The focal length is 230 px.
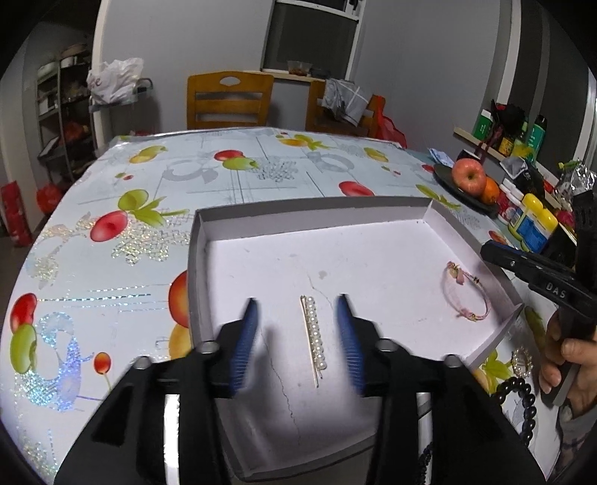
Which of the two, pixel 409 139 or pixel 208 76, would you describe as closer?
pixel 208 76

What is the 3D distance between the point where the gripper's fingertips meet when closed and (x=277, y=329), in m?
0.032

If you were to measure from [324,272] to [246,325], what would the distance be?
4.34 inches

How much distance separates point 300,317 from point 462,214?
39.0 centimetres

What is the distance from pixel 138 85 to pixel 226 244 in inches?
41.16

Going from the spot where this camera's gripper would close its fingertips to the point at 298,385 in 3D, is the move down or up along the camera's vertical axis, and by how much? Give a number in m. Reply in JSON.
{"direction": "down", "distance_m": 0.049}

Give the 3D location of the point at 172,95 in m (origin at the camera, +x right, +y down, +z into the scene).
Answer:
(-0.649, -0.775, 0.857)

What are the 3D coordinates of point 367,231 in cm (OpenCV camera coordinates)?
(7.6, -1.7, 24.8)

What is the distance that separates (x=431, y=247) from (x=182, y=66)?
50.02 inches

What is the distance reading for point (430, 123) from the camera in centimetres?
98.5

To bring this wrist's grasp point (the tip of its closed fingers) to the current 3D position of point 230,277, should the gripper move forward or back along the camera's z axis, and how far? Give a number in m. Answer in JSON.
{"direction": "forward", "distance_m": 0.044}

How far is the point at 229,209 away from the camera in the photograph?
0.187 metres

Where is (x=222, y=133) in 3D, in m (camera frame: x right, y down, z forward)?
(-0.166, -0.245, 0.436)

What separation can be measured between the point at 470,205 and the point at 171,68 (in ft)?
4.382

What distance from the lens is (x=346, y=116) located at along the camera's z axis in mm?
1026

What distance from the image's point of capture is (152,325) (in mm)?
132

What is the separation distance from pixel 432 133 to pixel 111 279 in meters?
1.383

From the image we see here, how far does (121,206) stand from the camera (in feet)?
0.715

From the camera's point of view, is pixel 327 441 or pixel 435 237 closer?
pixel 327 441

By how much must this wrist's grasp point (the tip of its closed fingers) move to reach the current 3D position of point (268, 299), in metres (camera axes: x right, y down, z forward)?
(-0.022, 0.004, 0.035)

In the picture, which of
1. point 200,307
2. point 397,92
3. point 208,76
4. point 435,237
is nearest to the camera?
point 200,307

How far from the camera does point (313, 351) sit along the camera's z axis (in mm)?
139

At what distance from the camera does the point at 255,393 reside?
0.114m

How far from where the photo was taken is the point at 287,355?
136 mm

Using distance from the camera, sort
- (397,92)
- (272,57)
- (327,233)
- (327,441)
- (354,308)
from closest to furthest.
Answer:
(327,441), (354,308), (327,233), (272,57), (397,92)

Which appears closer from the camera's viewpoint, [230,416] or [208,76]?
[230,416]

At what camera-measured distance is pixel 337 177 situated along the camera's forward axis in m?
0.351
